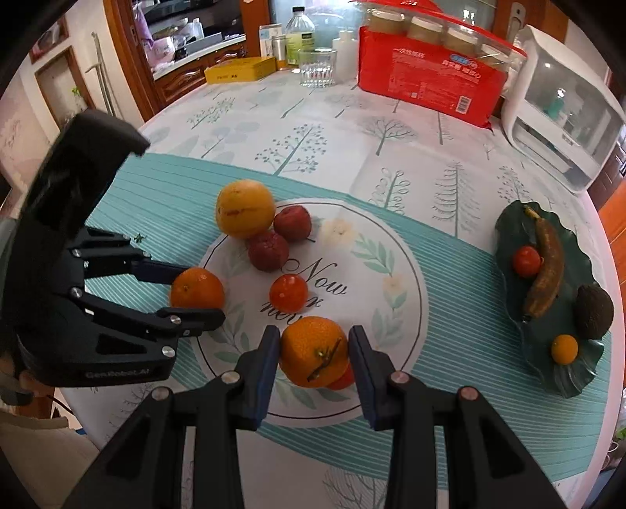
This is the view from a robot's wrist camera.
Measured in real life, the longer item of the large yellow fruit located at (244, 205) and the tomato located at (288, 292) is the large yellow fruit.
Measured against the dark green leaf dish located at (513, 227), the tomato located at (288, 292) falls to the left in the image.
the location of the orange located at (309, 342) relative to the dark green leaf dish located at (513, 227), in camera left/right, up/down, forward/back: 22.2cm left, 8.2cm down and 7.9cm back
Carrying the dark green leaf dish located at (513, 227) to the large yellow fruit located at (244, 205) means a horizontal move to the left in the frame.
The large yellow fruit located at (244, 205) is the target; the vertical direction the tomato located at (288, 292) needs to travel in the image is up.
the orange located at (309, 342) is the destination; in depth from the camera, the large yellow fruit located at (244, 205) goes closer
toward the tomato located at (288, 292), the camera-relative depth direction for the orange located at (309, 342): farther
